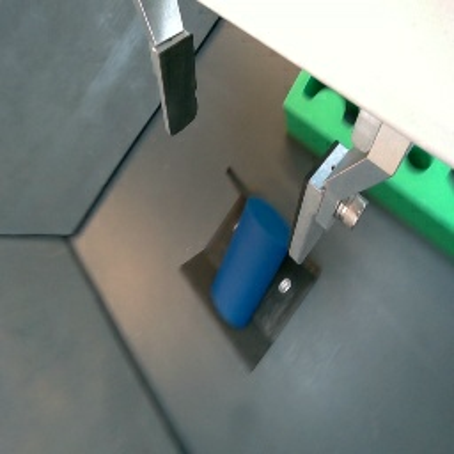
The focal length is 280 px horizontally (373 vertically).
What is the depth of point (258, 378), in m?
0.320
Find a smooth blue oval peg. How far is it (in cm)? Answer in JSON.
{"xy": [258, 249], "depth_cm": 25.6}
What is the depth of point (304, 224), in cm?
12.4
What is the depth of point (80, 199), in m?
0.412
